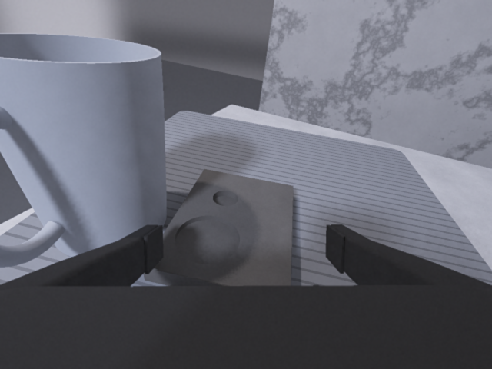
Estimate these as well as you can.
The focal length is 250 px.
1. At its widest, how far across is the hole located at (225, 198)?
Roughly 0.021 m
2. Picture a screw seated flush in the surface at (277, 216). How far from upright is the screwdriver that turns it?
Roughly 0 deg
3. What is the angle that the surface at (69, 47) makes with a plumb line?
Roughly 1 deg
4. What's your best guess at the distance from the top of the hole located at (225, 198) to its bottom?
Roughly 0.006 m
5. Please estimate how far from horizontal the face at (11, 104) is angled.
Roughly 88 deg
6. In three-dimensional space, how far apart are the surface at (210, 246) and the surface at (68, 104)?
Roughly 0.113 m
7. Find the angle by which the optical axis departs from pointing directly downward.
Roughly 56 deg
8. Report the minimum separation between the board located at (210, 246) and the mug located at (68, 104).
Roughly 0.009 m
